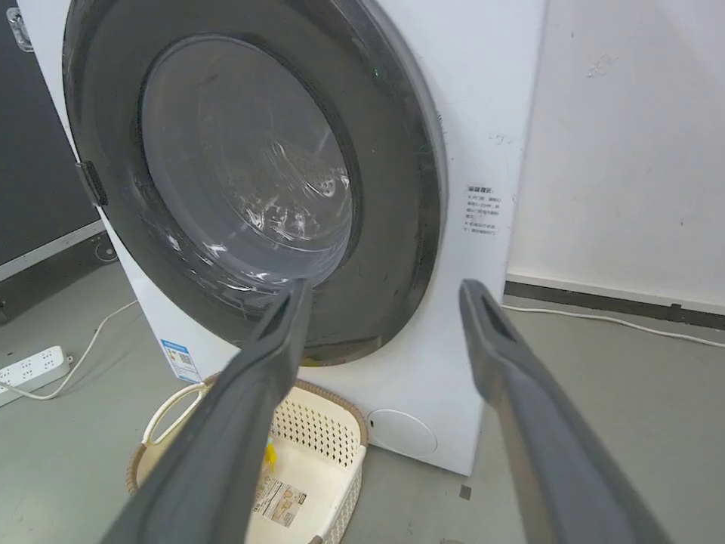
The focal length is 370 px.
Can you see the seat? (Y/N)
N
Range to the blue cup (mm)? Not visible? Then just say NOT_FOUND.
NOT_FOUND
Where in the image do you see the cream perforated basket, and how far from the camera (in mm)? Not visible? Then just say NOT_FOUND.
x=317, y=411, 594 mm
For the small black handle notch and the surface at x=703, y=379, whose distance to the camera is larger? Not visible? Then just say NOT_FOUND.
the surface at x=703, y=379
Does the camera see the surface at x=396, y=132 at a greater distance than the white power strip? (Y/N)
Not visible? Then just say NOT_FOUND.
N
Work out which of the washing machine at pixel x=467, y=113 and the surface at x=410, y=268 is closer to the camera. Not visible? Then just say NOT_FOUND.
the washing machine at pixel x=467, y=113
